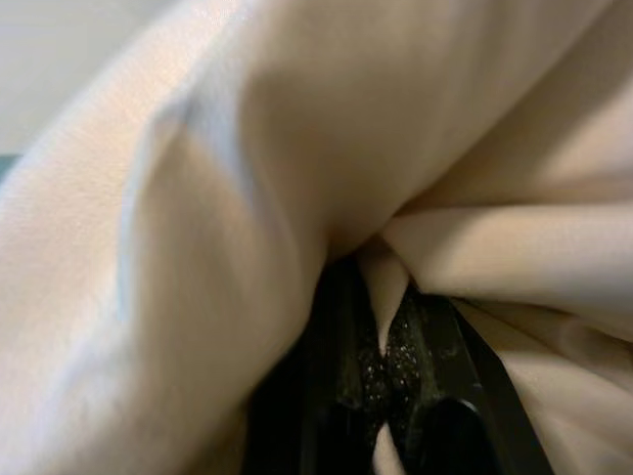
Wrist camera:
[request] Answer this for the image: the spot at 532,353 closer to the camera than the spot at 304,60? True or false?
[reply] False.
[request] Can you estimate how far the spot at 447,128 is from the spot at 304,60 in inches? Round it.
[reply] 1 inch.
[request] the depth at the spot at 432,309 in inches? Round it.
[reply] 3 inches.
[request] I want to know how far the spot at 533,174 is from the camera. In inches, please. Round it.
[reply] 3 inches.
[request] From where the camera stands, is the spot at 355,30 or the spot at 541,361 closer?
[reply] The spot at 355,30.
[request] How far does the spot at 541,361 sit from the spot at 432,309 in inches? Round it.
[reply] 1 inch.
